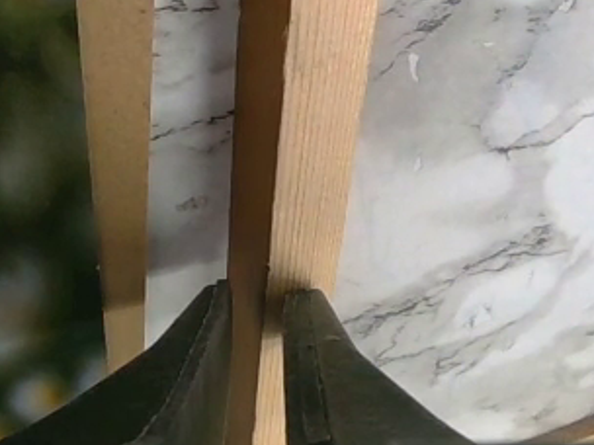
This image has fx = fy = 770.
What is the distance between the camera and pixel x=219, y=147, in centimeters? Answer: 14.4 centimeters.
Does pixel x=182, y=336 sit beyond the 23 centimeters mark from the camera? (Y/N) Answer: N.
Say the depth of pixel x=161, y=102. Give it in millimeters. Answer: 133 millimeters.
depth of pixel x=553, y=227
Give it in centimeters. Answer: 20.6 centimeters.
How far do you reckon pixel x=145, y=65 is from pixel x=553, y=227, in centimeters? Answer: 12.9 centimeters.
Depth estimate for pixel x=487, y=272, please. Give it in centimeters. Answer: 20.6 centimeters.
